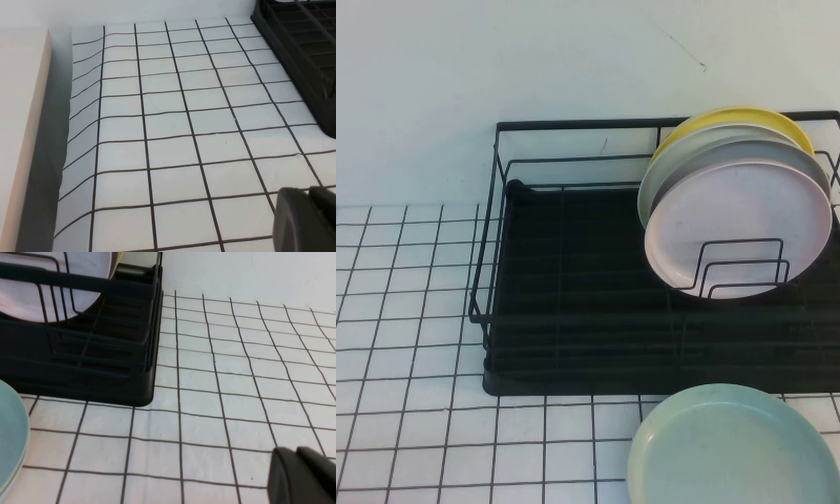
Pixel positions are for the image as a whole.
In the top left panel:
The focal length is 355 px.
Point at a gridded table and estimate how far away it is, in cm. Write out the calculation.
Location: (167, 142)
Edges: (68, 139), (329, 137)
Size in pixels = √((329 − 68)² + (139 − 137)²) = 261 px
Physical size ≈ 29.4 cm
Distance = focal length × physical size / size in pixels = 355 × 29.4 / 261 = 40.0 cm
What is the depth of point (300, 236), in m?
0.09
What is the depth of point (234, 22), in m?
0.60
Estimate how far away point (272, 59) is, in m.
0.51
